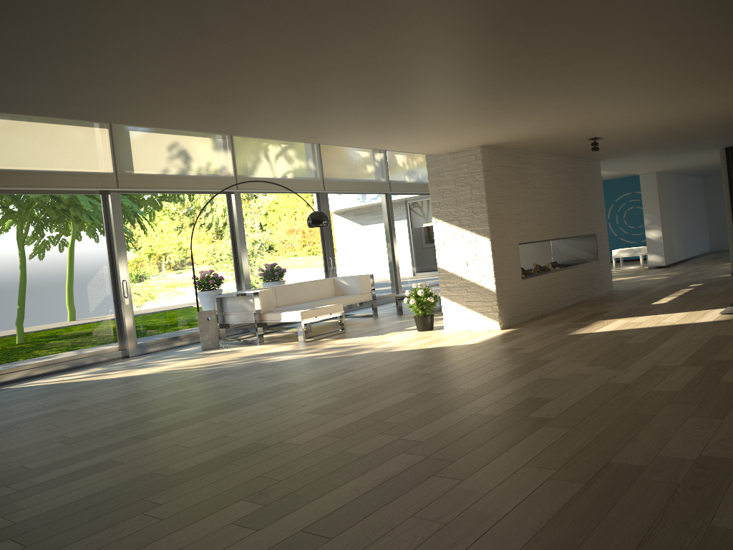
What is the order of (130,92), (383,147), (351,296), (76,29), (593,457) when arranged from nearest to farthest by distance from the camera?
(76,29), (593,457), (130,92), (383,147), (351,296)

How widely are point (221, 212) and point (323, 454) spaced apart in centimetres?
659

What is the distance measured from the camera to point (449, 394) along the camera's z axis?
4080 millimetres

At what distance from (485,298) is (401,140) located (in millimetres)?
2029

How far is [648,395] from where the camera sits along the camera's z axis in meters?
3.52

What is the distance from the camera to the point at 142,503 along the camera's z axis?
2.72 meters

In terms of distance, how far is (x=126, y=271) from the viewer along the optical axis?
26.0ft

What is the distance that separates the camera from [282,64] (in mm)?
3203

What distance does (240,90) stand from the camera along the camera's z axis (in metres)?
3.60

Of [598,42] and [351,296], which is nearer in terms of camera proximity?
[598,42]

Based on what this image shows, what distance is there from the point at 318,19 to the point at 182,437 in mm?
2471

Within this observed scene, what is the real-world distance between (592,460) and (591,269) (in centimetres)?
674

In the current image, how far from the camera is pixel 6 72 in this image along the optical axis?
9.45ft

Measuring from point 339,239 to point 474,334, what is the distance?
4.86 metres

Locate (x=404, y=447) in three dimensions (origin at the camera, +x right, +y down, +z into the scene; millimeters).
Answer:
(182, 877, 3075)

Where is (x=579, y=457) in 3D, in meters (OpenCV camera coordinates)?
(0.90, 0.80, 2.68)

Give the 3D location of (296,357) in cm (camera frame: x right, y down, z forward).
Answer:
(-70, 91, 637)

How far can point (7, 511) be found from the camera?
110 inches

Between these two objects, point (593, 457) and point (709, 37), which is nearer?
point (593, 457)

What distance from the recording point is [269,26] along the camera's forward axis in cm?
268

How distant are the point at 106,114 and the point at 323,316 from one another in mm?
4359

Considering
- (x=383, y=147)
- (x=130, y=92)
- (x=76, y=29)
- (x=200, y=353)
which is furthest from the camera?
(x=200, y=353)
